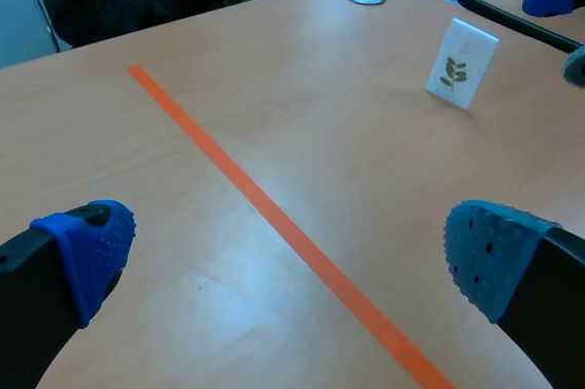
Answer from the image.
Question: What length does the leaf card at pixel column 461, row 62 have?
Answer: 93 millimeters

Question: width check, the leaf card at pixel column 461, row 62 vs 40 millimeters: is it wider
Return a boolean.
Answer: true

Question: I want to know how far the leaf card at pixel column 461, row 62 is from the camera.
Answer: 487 millimeters

